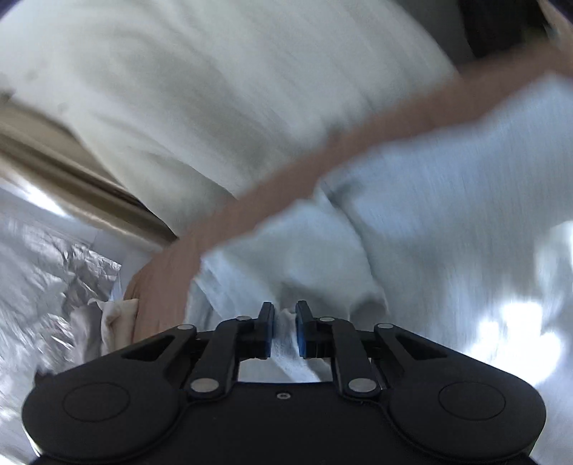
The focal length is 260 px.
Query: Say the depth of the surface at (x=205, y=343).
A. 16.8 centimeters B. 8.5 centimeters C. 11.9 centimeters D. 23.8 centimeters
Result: B
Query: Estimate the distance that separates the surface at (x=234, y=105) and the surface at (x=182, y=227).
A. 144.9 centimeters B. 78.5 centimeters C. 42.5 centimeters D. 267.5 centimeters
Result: C
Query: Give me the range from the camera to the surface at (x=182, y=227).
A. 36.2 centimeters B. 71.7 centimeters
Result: B
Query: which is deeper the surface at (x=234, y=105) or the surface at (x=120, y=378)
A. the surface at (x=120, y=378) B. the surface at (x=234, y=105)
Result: B
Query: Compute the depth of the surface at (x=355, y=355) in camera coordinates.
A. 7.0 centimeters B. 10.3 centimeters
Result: A
